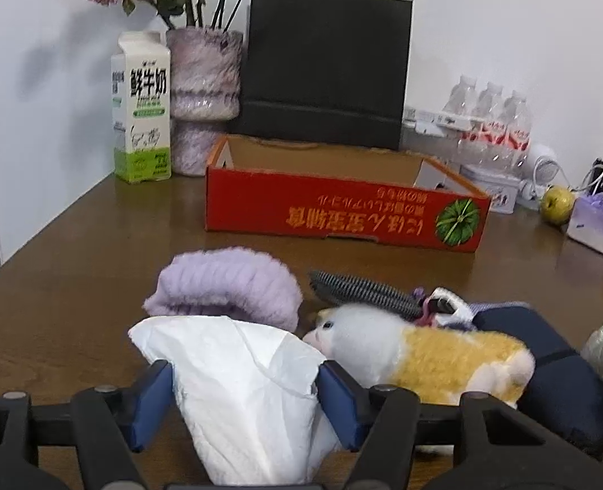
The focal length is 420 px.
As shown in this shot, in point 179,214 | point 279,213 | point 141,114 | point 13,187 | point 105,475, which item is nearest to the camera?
point 105,475

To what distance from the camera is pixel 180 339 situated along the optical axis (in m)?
0.151

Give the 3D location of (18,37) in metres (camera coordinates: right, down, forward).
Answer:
(-0.534, -0.422, 0.607)

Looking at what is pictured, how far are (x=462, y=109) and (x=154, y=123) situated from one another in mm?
549

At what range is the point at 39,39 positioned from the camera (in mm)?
618

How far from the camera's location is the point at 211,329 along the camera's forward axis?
0.516 ft

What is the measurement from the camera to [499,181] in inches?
26.19

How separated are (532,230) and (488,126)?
21.8 cm

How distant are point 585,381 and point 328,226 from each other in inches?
11.79

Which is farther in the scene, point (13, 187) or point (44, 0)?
point (13, 187)

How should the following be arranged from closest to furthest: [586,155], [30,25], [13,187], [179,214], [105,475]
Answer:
1. [105,475]
2. [179,214]
3. [30,25]
4. [13,187]
5. [586,155]

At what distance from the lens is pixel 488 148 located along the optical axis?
28.70 inches

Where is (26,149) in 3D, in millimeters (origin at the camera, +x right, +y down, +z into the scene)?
(-546, -203, 700)

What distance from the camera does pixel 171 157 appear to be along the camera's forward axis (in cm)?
64.6

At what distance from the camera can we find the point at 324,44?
589 mm

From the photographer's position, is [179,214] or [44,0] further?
[44,0]

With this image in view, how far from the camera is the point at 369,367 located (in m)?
0.206

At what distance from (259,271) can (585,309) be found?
0.369 meters

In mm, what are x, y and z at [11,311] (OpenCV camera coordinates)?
(-219, 49, 261)

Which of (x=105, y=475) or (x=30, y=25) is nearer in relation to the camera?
(x=105, y=475)

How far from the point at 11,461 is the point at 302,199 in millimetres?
392

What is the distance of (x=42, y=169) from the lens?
2.367 ft

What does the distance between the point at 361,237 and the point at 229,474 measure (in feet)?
1.206
